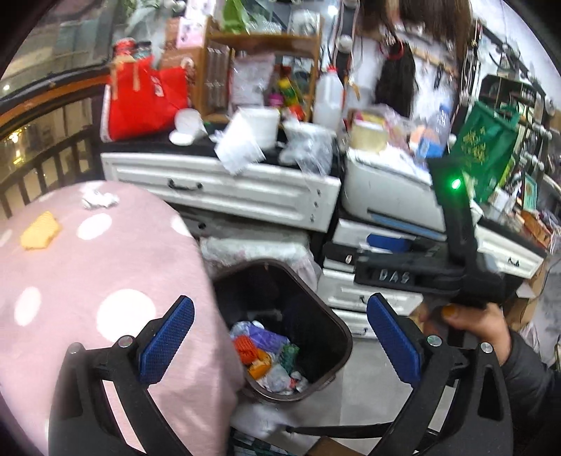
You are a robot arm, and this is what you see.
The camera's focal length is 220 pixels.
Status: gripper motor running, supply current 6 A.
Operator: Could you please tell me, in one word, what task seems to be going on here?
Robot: Tidying
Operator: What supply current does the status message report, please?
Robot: 6 A
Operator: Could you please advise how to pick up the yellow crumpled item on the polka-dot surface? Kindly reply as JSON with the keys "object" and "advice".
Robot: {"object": "yellow crumpled item", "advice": "Approach from above with the jaws open, close gently around it, and lift without dragging the cloth."}
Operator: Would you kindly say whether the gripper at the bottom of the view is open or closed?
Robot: It is open.
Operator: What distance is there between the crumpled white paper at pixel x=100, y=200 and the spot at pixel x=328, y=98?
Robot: About 60.9 centimetres
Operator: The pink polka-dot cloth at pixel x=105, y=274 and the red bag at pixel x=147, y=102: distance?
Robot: About 51.3 centimetres
